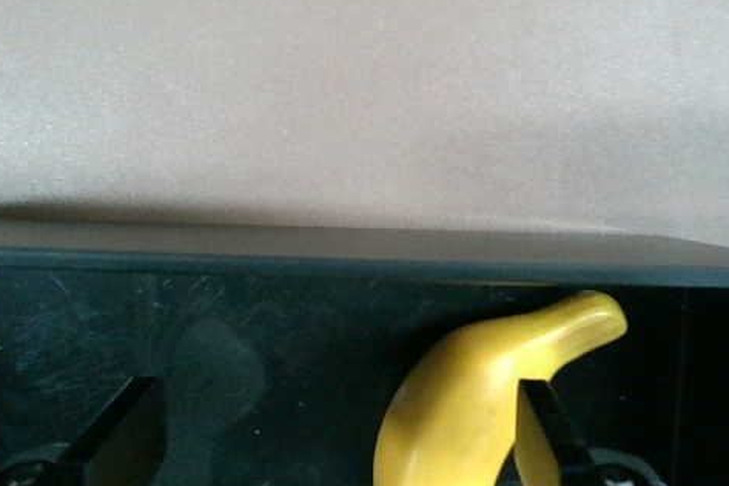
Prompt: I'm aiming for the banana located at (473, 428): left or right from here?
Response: Right

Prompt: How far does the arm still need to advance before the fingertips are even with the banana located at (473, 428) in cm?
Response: 1.6 cm

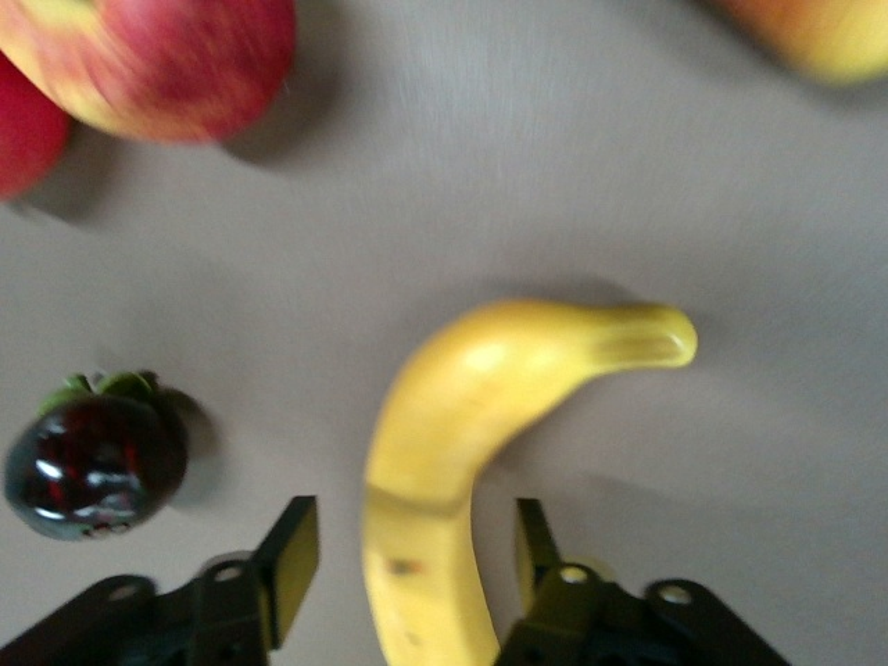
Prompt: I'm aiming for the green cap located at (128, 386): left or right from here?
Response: Left

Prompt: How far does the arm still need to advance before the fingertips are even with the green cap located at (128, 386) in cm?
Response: 6.4 cm

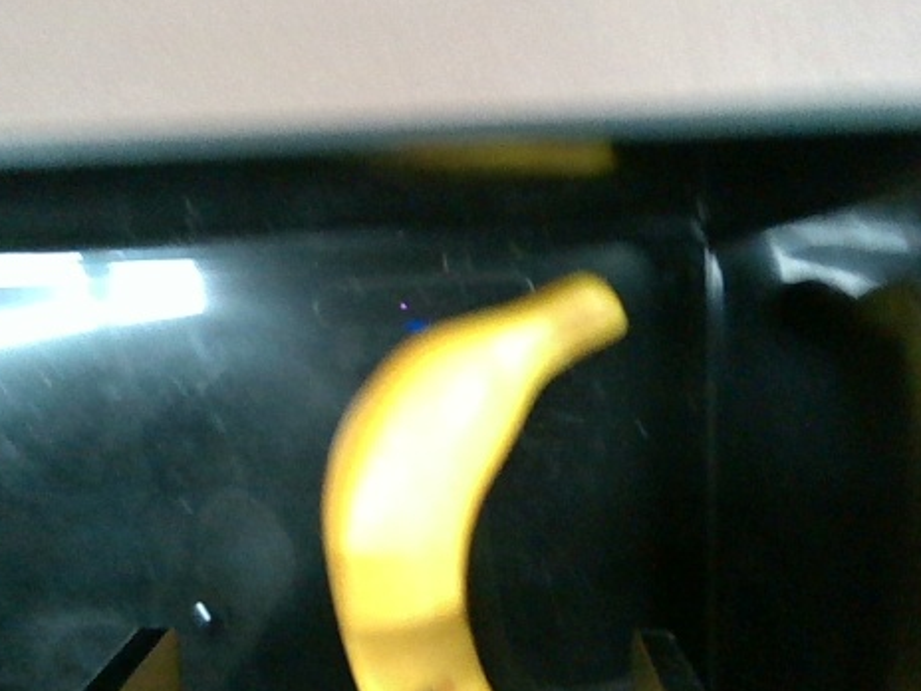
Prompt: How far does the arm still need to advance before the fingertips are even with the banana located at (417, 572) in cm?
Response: 2.2 cm

